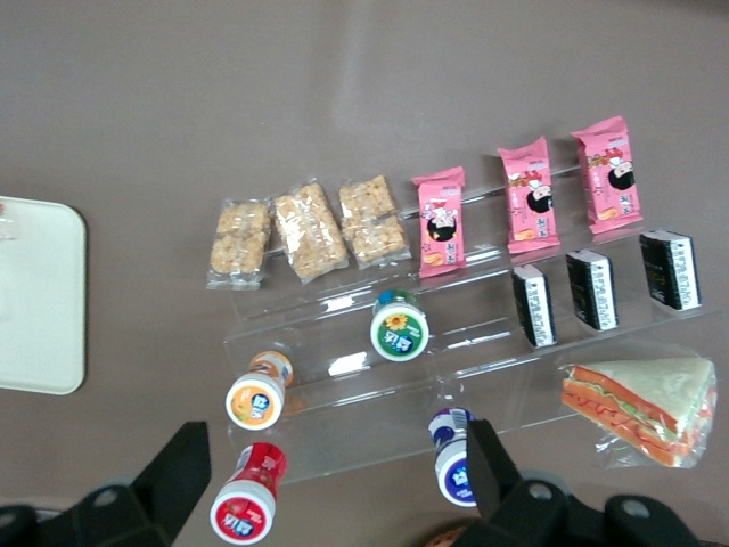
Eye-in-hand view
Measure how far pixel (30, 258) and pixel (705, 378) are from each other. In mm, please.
793 millimeters.
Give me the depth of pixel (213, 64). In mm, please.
536 millimeters.
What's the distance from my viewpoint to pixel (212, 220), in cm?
56.9 centimeters.
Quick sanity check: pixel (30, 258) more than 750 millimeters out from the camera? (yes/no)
No.
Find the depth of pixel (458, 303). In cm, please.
58.2 centimeters.
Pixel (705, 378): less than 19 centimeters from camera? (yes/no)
No.
